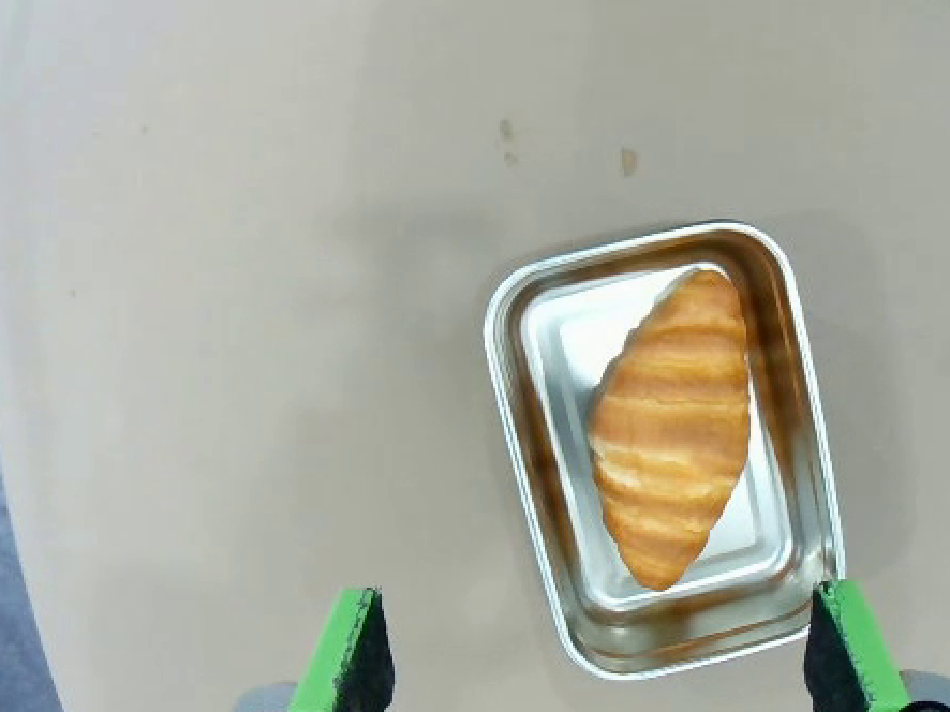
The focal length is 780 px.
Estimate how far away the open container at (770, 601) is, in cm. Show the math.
Actual size ≈ 20.4 cm
Edge pixels: (623, 241), (718, 662)
Size in pixels = √((718 − 623)² + (662 − 241)²) = 432 px
Distance from the camera = focal length × actual size / size in pixels = 780 × 20.4 / 432 = 36.8 cm
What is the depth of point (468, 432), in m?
0.364
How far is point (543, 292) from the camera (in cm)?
35.5
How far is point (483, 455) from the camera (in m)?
0.365
